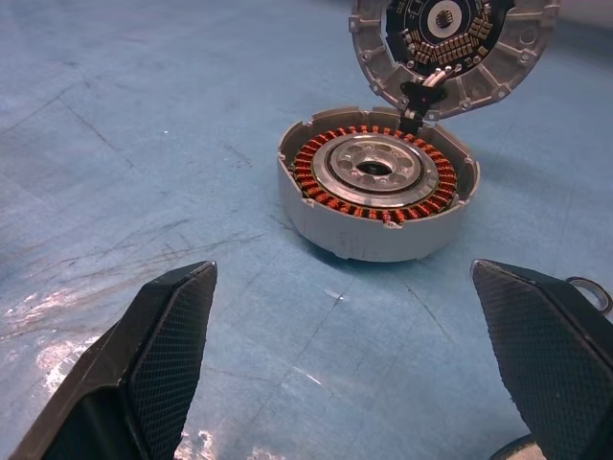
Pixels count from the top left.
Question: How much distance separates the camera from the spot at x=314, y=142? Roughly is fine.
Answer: 21 cm

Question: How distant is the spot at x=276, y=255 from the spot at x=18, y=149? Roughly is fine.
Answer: 20 cm

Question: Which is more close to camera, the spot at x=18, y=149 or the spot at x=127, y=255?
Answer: the spot at x=127, y=255

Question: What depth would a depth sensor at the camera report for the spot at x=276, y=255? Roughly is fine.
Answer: 19 cm

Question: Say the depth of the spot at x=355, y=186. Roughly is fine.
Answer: 18 cm

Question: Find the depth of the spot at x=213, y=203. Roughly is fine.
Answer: 22 cm

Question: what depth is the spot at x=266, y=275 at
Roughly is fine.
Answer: 18 cm

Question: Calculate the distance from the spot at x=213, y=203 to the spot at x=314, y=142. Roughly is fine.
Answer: 7 cm

